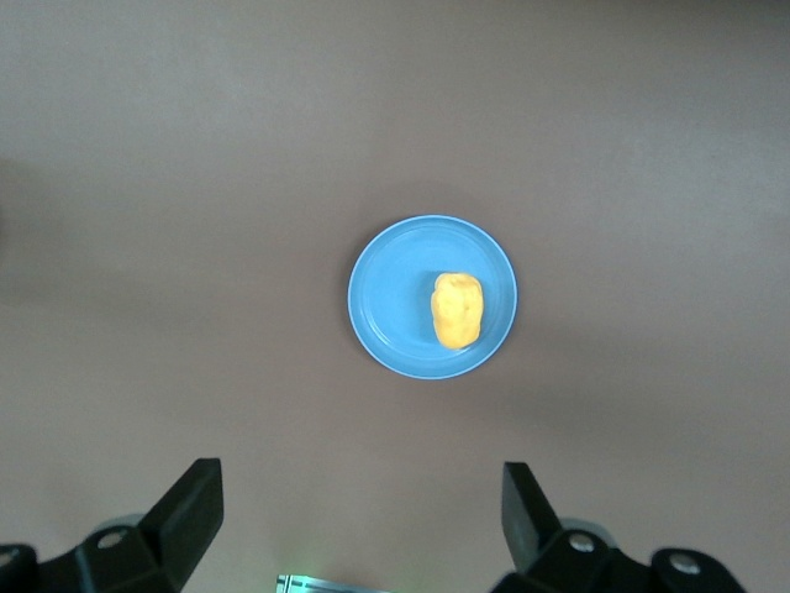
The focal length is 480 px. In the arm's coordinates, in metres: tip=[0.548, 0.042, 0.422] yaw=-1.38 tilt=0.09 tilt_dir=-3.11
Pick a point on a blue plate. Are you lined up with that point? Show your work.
Blue plate: pixel (396, 271)
Going straight down, the gripper lands at: (390, 276)
Error right in the image ≈ 0.007 m
Error up in the image ≈ 0.007 m
Image right, in the arm's axes = (cos(yaw), sin(yaw)) = (cos(-1.38), sin(-1.38)) = (0.190, -0.982)
Image up, in the arm's axes = (-sin(yaw), cos(yaw)) = (0.982, 0.190)
Move = error right × image right + error up × image up = 0.007 × (0.190, -0.982) + 0.007 × (0.982, 0.190) = (0.008, -0.006) m
Goal = tip + move = (0.548, 0.042) + (0.008, -0.006) = (0.556, 0.036) m
Distance to move = √(0.008² + (-0.006)²) = 0.010 m
Lined up (within 0.02 m)? 0.010 < 0.02, so yes
